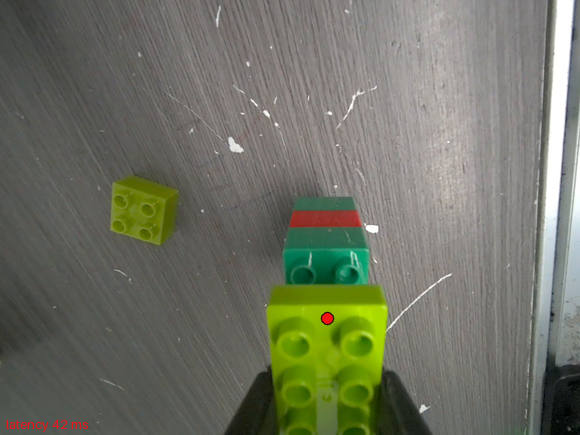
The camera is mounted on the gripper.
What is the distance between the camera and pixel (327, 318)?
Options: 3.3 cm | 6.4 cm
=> 6.4 cm
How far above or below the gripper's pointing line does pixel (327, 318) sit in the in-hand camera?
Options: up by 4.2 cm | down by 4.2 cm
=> up by 4.2 cm
